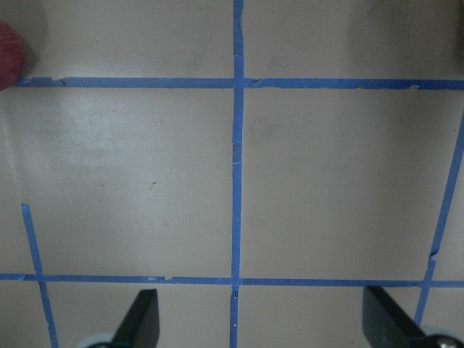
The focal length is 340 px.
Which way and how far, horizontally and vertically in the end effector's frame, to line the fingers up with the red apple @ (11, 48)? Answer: Left by 0.217 metres / up by 0.156 metres.
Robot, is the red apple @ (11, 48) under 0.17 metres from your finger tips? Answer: No.
